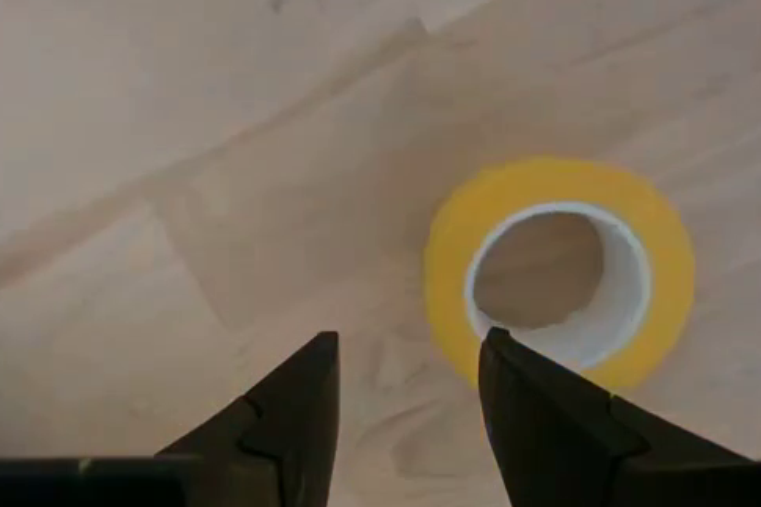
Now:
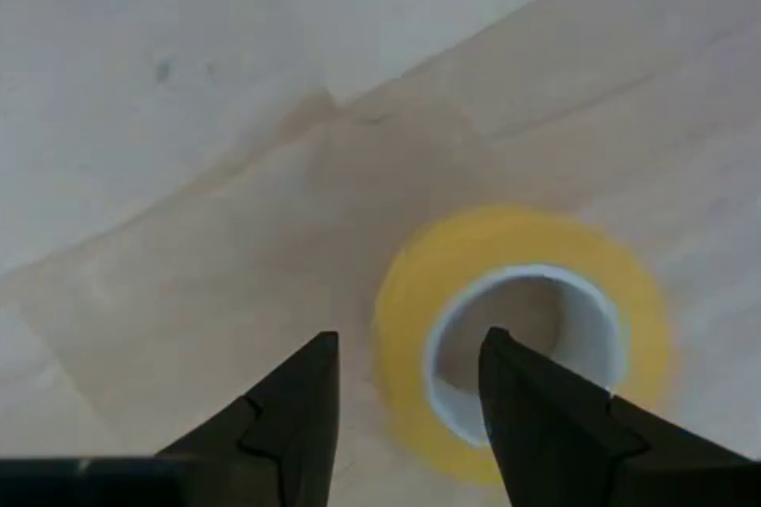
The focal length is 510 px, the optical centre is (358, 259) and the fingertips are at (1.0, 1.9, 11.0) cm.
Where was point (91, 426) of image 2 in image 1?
[207, 319]
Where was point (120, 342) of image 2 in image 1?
[233, 245]
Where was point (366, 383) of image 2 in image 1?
[418, 295]
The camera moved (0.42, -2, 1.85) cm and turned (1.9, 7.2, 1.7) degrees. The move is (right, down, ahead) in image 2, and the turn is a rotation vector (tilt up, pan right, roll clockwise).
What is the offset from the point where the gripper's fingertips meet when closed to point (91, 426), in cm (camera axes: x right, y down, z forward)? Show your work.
In image 1: (207, 319)
Lens distortion: small
With the camera's turn undone = (207, 319) rotated by (-1.9, -7.2, -1.7) degrees = (136, 345)
Parallax in y = 345 - 426 = -81 px
Pixels from centre = 345 - 259 = 86 px
Depth = (focal length * move down - pixels from centre * move ahead) / parallax = (510 * (-2) - 86 * 1.85) / (-81) = (-1020 - 159.1) / (-81) = -1179.1 / (-81) = 14.6 cm
Right of the camera = (x - centre x) * depth / focal length = (91 - 358) * 14.6 / 510 = -7.6 cm
Down from the camera = (y - centre y) * depth / focal length = (426 - 259) * 14.6 / 510 = 4.8 cm
Offset = (right, down, depth) - fingertips = (-7.6, 4.8, 14.6) - (1.0, 1.9, 11.0) = (-8.6, 2.9, 3.6) cm
Would the fingertips close on that exact spot? no
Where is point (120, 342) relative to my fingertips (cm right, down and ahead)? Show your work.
In image 1: (233, 245)
Lens distortion: small
With the camera's turn undone = (233, 245) rotated by (-1.9, -7.2, -1.7) degrees = (162, 267)
Parallax in y = 267 - 342 = -75 px
Pixels from centre = 267 - 259 = 8 px
Depth = (focal length * move down - pixels from centre * move ahead) / parallax = (510 * (-2) - 8 * 1.85) / (-75) = (-1020 - 14.8) / (-75) = -1034.8 / (-75) = 13.8 cm
Right of the camera = (x - centre x) * depth / focal length = (120 - 358) * 13.8 / 510 = -6.4 cm
Down from the camera = (y - centre y) * depth / focal length = (342 - 259) * 13.8 / 510 = 2.2 cm
Offset = (right, down, depth) - fingertips = (-6.4, 2.2, 13.8) - (1.0, 1.9, 11.0) = (-7.4, 0.3, 2.8) cm
Would the fingertips close on that exact spot? no
